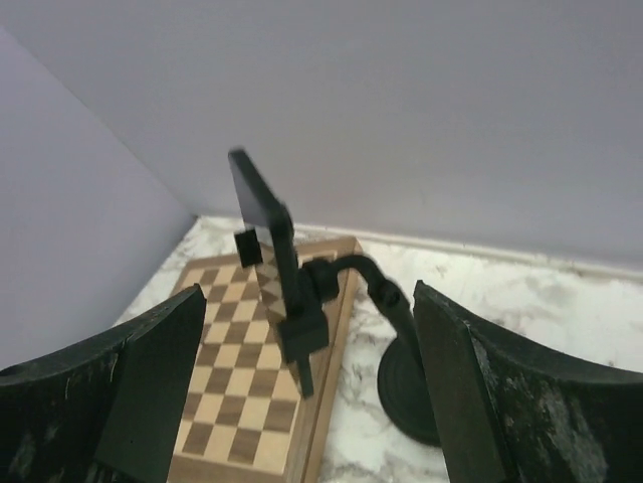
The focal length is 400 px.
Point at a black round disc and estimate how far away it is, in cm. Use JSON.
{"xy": [403, 391], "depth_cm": 33.9}
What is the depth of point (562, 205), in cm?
32.5
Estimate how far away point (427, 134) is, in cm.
33.7
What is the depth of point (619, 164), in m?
0.27
